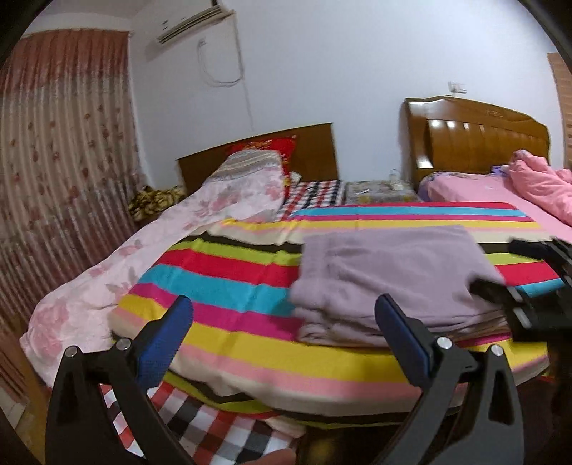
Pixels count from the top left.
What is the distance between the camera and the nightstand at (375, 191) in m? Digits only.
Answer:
1.40
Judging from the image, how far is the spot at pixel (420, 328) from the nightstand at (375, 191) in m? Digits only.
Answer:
1.48
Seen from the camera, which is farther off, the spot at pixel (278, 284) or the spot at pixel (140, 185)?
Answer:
spot at pixel (140, 185)
